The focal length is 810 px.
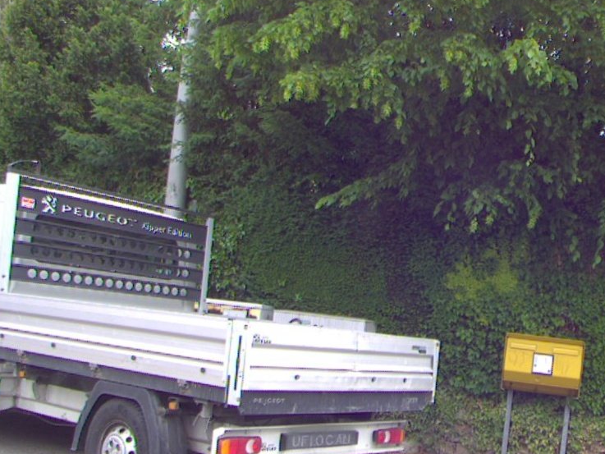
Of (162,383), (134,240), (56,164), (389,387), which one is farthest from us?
(56,164)

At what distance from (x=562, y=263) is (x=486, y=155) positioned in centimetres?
150

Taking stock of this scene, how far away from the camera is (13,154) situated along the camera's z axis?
12662mm

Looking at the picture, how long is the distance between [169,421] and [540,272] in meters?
4.75

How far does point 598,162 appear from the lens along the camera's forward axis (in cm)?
798

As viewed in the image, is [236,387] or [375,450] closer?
[236,387]

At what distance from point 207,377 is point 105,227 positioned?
293 cm

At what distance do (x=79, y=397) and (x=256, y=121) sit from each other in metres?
4.27

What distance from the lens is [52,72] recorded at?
11319 mm

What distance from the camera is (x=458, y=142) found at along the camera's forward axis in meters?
8.36

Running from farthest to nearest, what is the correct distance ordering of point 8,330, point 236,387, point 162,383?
1. point 8,330
2. point 162,383
3. point 236,387

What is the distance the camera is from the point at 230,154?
12271 millimetres

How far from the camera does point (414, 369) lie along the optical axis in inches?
241

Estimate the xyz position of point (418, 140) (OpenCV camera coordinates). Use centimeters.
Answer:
(118, -84, 826)

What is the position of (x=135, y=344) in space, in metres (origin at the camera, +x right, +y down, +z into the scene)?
(-1.07, 0.75, 5.60)

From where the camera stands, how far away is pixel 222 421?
17.9ft

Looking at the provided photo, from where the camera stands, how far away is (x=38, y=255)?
7156mm

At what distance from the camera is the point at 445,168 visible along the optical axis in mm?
8248

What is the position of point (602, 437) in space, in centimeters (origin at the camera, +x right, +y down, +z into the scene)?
(328, 220, 834)

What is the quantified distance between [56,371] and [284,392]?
1972 millimetres

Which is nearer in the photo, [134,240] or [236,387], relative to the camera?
[236,387]

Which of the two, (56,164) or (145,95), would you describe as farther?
(56,164)

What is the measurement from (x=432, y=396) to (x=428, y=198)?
290cm
